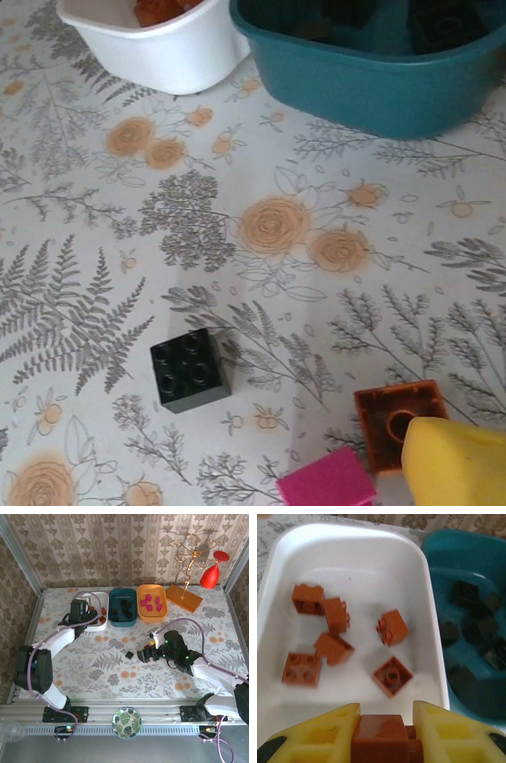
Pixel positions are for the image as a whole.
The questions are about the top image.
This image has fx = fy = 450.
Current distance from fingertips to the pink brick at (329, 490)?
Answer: 9.5 cm
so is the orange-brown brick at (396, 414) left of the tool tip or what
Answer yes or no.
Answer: no
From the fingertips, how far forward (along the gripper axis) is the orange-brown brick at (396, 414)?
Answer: 6.5 cm
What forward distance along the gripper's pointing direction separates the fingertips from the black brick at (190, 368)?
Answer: 10.4 cm
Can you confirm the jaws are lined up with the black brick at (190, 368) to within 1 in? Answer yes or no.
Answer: no
